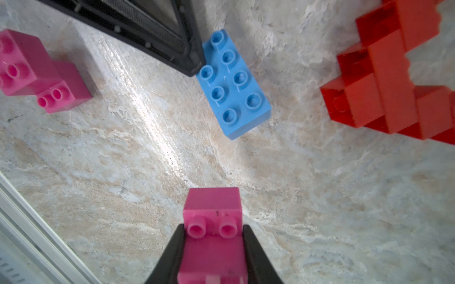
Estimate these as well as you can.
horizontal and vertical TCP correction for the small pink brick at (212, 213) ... 0 centimeters left / 2 centimeters up
